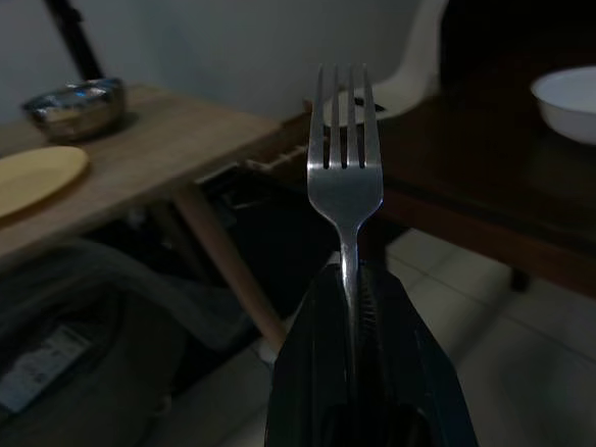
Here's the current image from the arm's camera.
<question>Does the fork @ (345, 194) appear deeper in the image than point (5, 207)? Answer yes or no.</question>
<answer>No</answer>
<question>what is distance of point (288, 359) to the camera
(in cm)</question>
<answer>Depth: 7 cm.</answer>
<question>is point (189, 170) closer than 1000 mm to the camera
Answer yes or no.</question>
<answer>Yes</answer>
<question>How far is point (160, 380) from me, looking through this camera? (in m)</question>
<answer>I'd say 0.90 m.</answer>
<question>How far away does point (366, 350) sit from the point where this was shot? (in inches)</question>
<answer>3 in, roughly.</answer>
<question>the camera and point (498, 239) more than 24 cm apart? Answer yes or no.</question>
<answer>Yes</answer>
